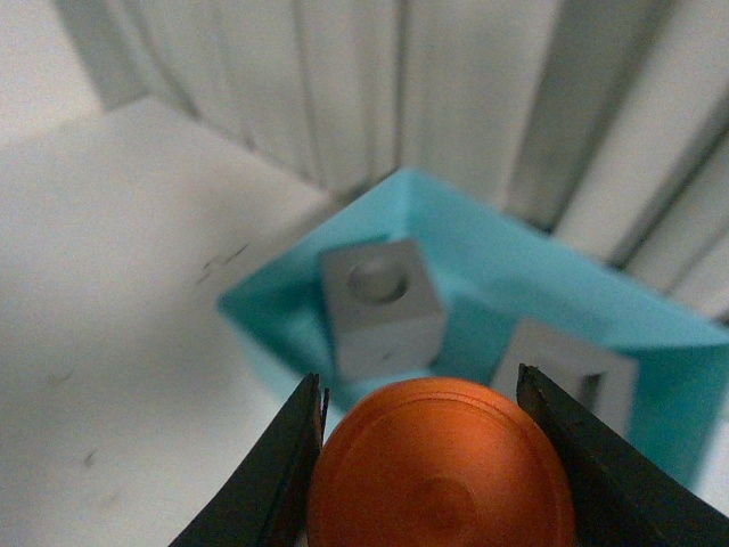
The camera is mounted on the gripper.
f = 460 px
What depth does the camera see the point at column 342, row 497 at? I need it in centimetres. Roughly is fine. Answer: Maybe 7 cm.
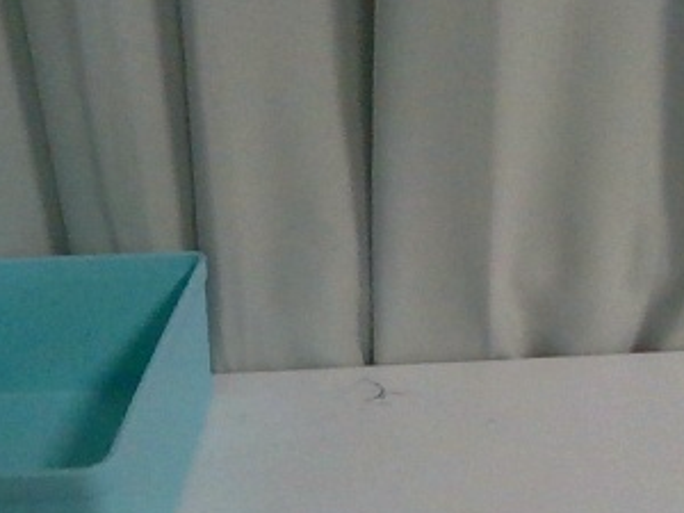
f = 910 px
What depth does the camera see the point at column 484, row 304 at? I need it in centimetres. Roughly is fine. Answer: Maybe 64 cm.
